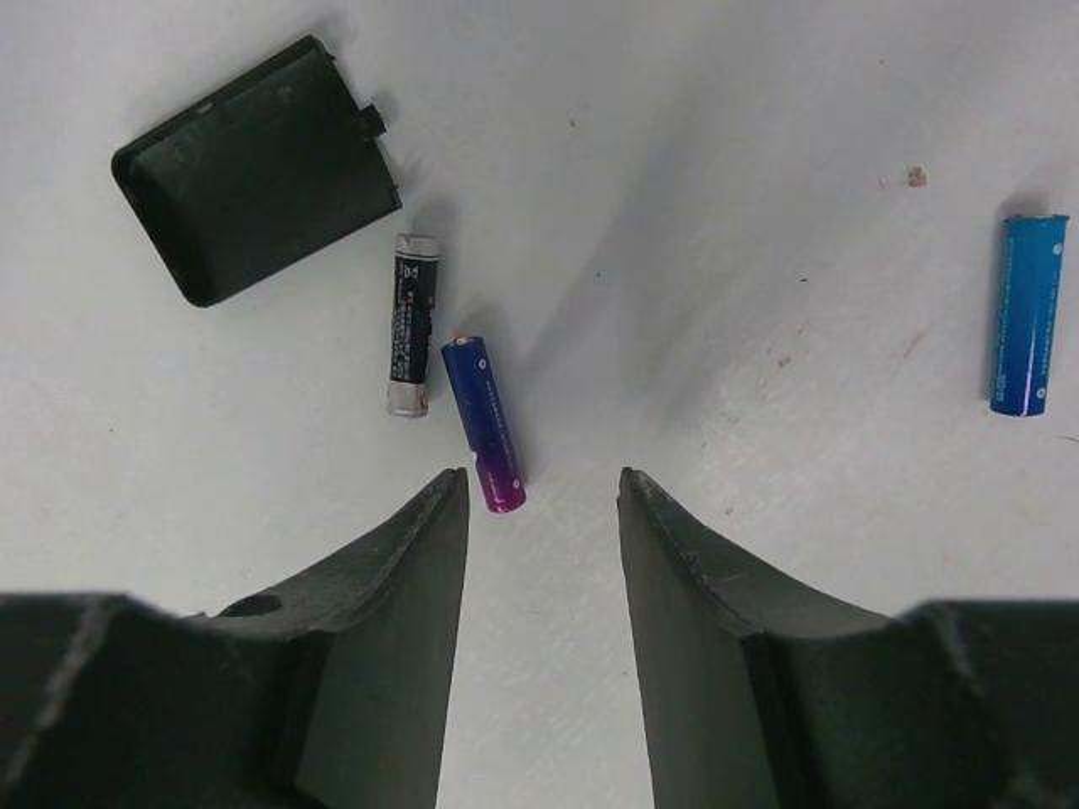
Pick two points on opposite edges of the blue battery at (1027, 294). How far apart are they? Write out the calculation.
Real size ~ 4.3 cm
Endpoints: (1012, 415), (1037, 216)
Apparent size = sqrt((1037 - 1012)**2 + (415 - 216)**2) = 201 px
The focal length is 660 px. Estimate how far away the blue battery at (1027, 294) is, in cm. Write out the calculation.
Depth = focal length * real size / apparent size = 660 * 4.3 / 201 = 14.1 cm
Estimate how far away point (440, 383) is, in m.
0.17
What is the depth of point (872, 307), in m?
0.15
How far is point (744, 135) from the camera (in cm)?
14.1
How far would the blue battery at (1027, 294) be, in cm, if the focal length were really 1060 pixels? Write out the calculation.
Depth = focal length * real size / apparent size = 1060 * 4.3 / 201 = 22.7 cm
